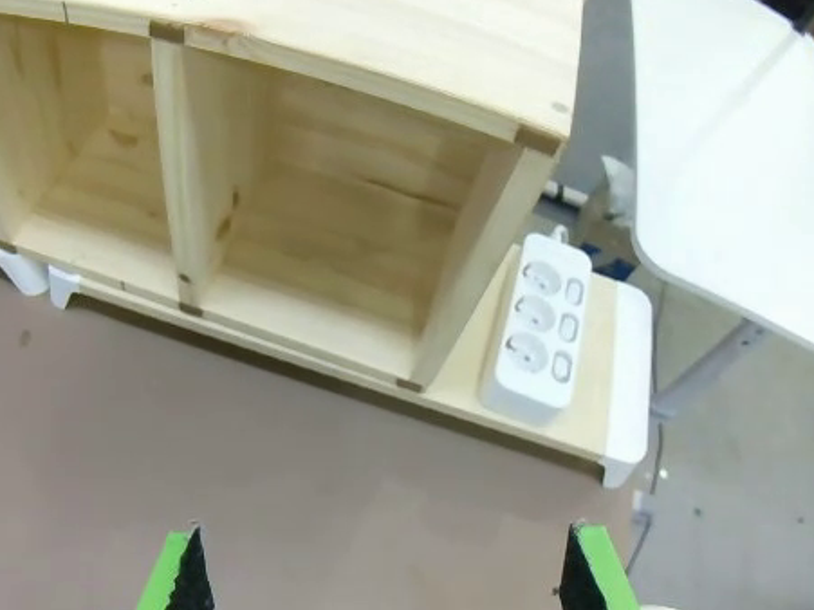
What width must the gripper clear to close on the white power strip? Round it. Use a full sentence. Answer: The span of the white power strip from edge to edge is 0.07 m.
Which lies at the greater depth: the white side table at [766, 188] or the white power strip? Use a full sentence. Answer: Of the white side table and the white power strip, the more distant from the viewpoint is the white side table.
